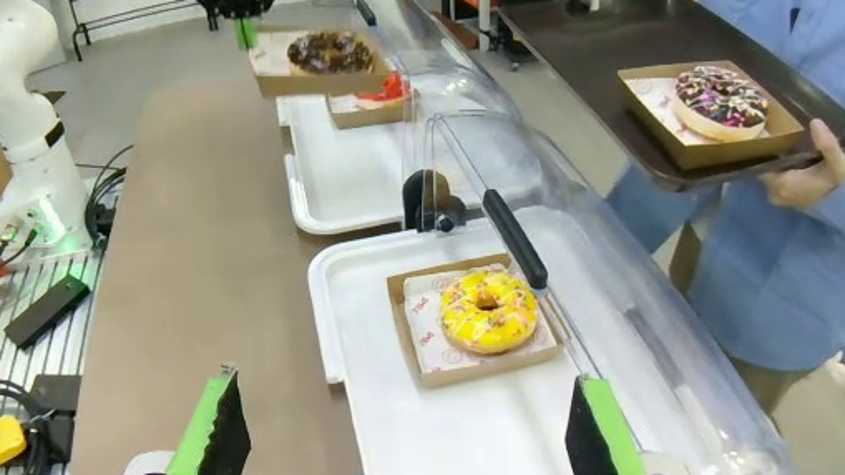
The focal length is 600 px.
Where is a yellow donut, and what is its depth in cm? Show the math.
Location: (487, 309)
Endpoints: (442, 313), (537, 313)
Apparent size = 537 - 442 = 95 px
Actual size ≈ 8.9 cm
Depth = focal length · actual size / apparent size = 600 · 8.9 / 95 = 56.2 cm
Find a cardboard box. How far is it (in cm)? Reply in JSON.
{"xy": [694, 151], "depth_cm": 37.3}
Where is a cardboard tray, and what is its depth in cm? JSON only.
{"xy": [269, 62], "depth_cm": 62.8}
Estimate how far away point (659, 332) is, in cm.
52.5
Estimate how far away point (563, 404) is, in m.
0.497
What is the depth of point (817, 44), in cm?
43.8
